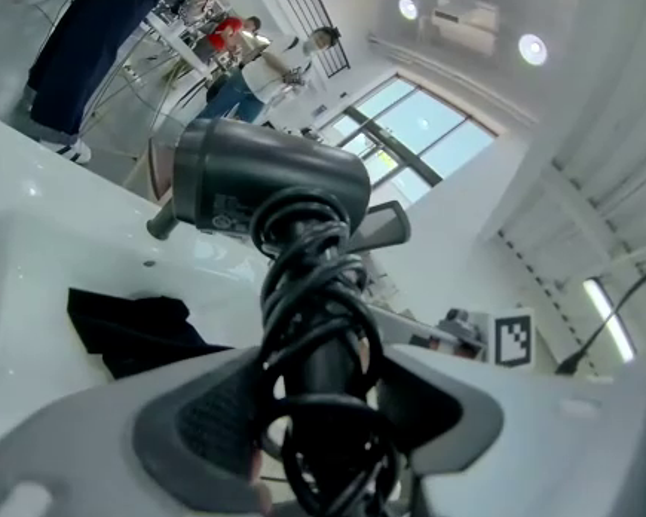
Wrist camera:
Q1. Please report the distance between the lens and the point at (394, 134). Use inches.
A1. The depth is 193.9 inches.

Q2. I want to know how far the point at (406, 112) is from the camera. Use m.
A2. Approximately 4.944 meters.

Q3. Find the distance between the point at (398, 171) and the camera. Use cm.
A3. 474.7 centimeters, roughly.

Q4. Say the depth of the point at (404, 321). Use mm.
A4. I'd estimate 218 millimeters.

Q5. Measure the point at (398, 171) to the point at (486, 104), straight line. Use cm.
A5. Close to 266.7 centimeters.

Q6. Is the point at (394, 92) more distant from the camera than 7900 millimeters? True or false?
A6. False

